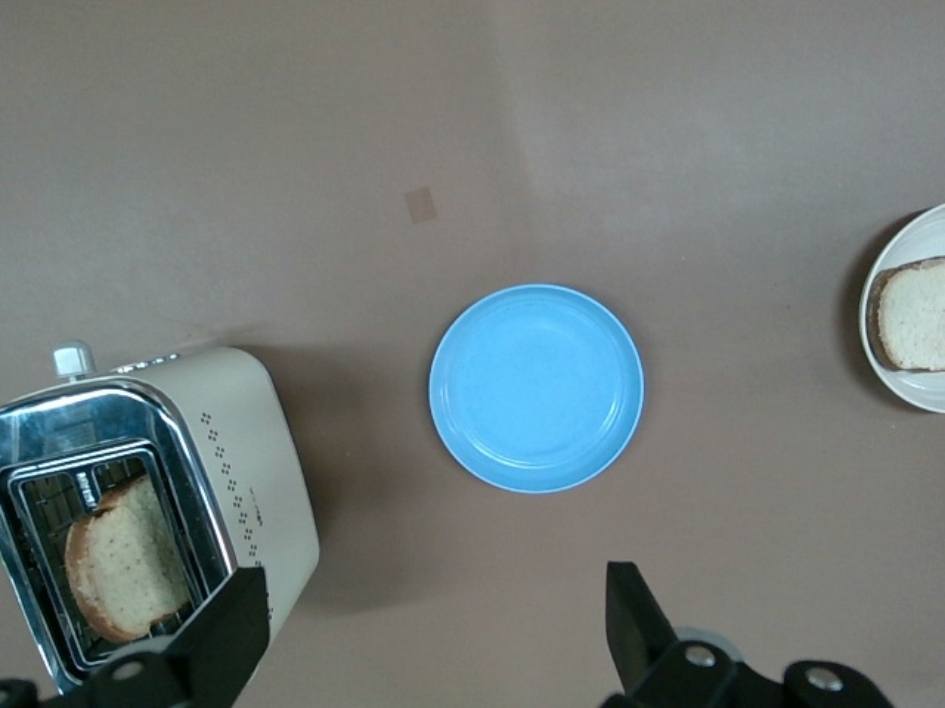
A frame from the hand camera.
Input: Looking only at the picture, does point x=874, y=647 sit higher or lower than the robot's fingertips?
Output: lower
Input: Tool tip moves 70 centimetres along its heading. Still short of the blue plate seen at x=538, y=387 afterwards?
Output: no
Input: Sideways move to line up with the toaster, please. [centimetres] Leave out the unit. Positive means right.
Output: -17.4
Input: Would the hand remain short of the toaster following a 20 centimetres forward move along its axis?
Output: yes
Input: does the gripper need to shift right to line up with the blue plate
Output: yes
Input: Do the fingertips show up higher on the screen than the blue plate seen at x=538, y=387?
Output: no
